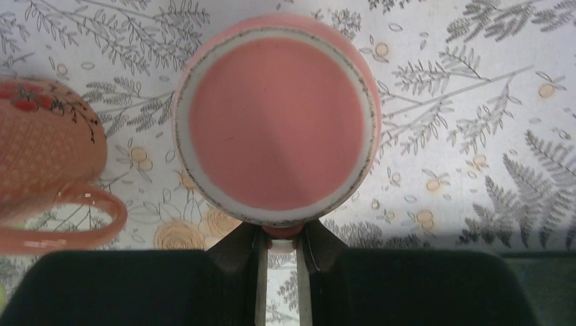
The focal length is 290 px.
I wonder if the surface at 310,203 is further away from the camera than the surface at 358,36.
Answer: No.
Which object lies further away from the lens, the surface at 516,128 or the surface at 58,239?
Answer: The surface at 516,128.
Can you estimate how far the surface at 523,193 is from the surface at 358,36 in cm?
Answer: 15.8 cm.
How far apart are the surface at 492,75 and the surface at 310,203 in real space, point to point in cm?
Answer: 16.5 cm.
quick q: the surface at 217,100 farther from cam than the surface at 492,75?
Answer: No.
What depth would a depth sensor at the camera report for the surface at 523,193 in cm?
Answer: 20.1 cm.
